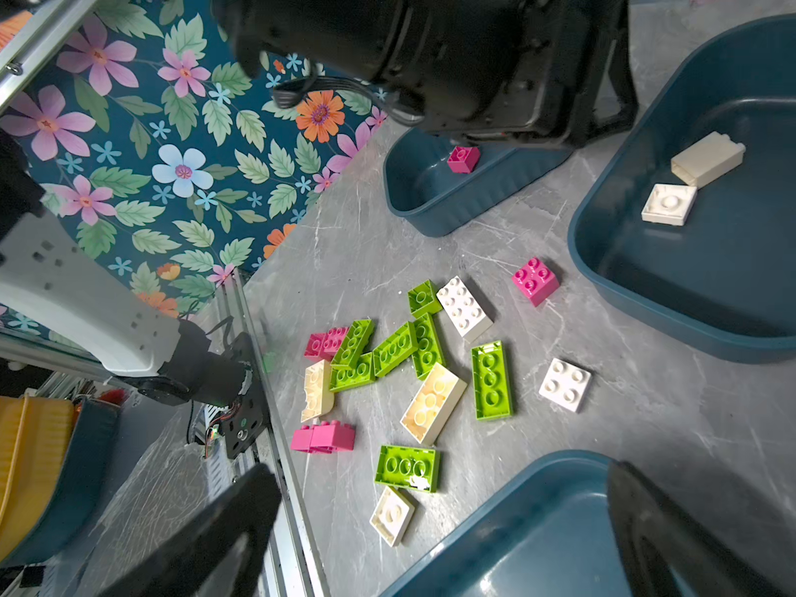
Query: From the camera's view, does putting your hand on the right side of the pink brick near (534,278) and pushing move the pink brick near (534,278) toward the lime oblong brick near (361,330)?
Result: yes
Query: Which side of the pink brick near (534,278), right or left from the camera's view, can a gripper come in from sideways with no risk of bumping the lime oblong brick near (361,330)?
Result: right
